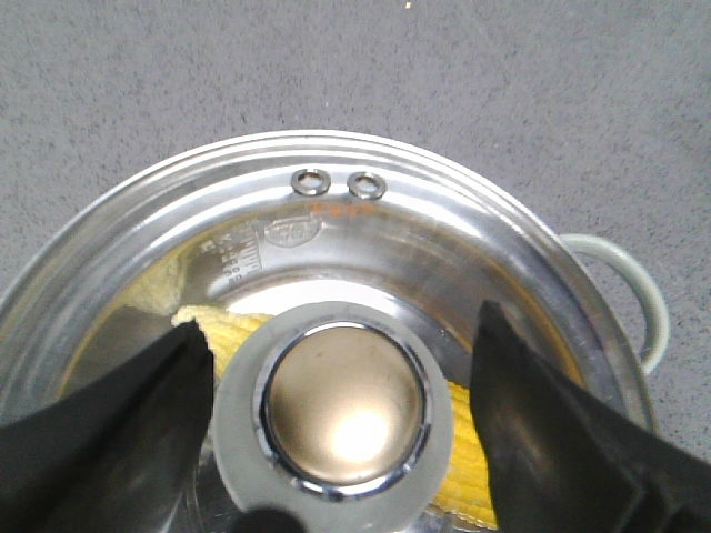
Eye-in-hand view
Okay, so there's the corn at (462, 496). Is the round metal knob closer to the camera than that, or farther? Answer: closer
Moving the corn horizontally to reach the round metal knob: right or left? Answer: left
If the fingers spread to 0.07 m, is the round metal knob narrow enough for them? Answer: yep
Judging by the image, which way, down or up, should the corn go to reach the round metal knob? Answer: up
